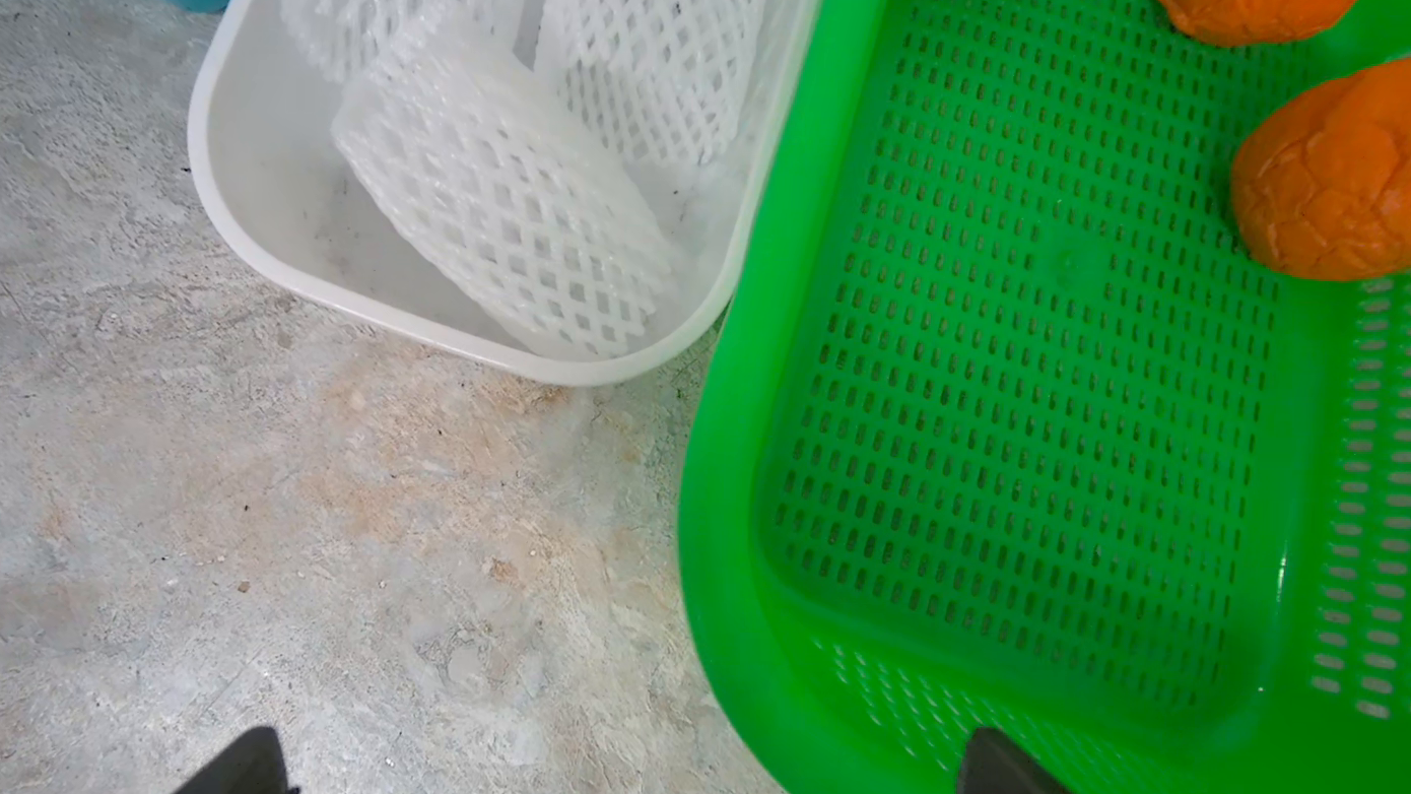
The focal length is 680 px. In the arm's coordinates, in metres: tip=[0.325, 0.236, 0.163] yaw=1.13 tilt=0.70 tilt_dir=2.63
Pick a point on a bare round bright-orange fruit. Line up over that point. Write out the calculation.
Bare round bright-orange fruit: at (1369, 169)
Spot straight below the gripper: (593, 629)
Error right in the picture ≈ 0.247 m
Error up in the picture ≈ 0.138 m
Picture right, in the arm's axes = (cos(yaw), sin(yaw)) = (cos(1.13), sin(1.13)) = (0.427, 0.904)
Picture up, in the arm's axes = (-sin(yaw), cos(yaw)) = (-0.904, 0.427)
Move = error right × picture right + error up × picture up = 0.247 × (0.427, 0.904) + 0.138 × (-0.904, 0.427) = (-0.019, 0.282) m
Goal = tip + move = (0.325, 0.236) + (-0.019, 0.282) = (0.306, 0.518) m
Distance to move = √((-0.019)² + 0.282²) = 0.283 m
Lined up before the move (within 0.02 m)? 0.283 ≥ 0.02, so no
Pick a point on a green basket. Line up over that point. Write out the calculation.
Green basket: at (1113, 494)
Spot straight below the gripper: (593, 629)
Error right in the picture ≈ 0.192 m
Error up in the picture ≈ 0.044 m
Picture right, in the arm's axes = (cos(yaw), sin(yaw)) = (cos(1.13), sin(1.13)) = (0.427, 0.904)
Picture up, in the arm's axes = (-sin(yaw), cos(yaw)) = (-0.904, 0.427)
Move = error right × picture right + error up × picture up = 0.192 × (0.427, 0.904) + 0.044 × (-0.904, 0.427) = (0.042, 0.192) m
Goal = tip + move = (0.325, 0.236) + (0.042, 0.192) = (0.367, 0.428) m
Distance to move = √(0.042² + 0.192²) = 0.197 m
Lined up before the move (within 0.02 m)? 0.197 ≥ 0.02, so no
